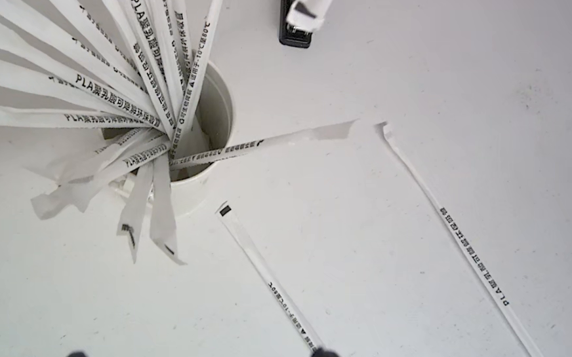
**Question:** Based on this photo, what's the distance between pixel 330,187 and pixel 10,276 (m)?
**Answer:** 0.282m

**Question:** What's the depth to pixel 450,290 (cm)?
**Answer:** 43.0cm

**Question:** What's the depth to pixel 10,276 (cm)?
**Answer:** 33.0cm

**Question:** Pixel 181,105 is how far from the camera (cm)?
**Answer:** 30.8cm

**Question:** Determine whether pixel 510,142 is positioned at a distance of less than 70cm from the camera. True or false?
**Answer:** true

